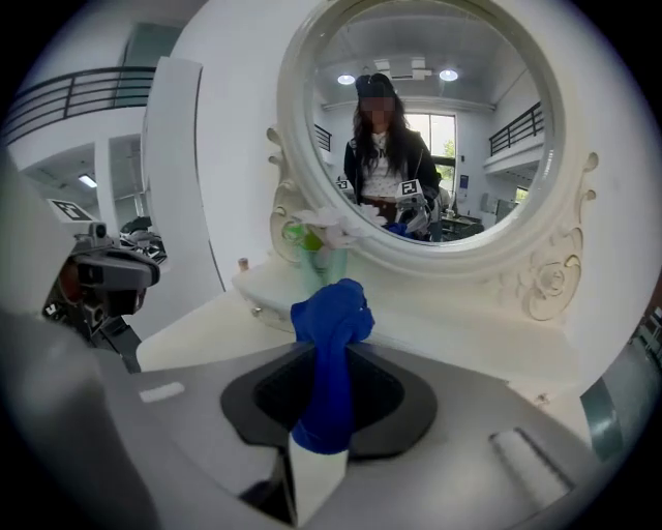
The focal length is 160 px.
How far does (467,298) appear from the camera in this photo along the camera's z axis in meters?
0.219

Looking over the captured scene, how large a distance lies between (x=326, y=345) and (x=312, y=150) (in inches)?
12.45

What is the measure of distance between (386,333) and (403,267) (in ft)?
0.368

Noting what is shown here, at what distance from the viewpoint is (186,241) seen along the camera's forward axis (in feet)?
2.114

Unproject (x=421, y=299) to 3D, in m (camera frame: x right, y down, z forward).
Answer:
(0.162, 0.063, 0.256)

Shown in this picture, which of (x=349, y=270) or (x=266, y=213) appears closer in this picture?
(x=349, y=270)

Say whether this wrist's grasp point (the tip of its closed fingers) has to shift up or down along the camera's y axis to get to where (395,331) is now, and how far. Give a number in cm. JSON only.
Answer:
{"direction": "down", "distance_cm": 4.3}

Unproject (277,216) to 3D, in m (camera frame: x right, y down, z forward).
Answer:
(-0.126, -0.112, 0.345)

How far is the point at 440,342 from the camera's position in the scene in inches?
7.05

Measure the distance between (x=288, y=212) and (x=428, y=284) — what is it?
316 mm

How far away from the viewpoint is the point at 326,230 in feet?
0.711

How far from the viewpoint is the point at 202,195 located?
0.644 meters

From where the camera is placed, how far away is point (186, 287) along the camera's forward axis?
67.6 cm

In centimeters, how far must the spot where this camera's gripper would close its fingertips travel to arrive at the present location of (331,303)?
2.6

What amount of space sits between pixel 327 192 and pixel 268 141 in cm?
18.8

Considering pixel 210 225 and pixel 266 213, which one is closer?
pixel 266 213

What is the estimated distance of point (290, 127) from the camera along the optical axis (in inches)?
9.25

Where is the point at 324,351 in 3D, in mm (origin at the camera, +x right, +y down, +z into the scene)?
(-5, 59, 98)

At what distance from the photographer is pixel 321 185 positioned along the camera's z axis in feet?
0.862

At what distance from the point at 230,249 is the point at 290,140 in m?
0.595

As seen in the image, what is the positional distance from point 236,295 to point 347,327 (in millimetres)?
443

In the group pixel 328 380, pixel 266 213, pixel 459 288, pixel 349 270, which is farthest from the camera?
pixel 266 213

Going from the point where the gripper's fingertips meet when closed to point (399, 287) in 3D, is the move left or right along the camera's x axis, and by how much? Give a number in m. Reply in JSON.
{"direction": "right", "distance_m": 0.132}

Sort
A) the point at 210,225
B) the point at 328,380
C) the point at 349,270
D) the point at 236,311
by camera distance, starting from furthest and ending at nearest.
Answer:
the point at 210,225 > the point at 236,311 > the point at 349,270 > the point at 328,380

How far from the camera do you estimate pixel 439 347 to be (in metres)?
0.172

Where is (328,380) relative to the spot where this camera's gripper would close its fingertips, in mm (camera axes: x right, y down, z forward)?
(5, 28, -12)
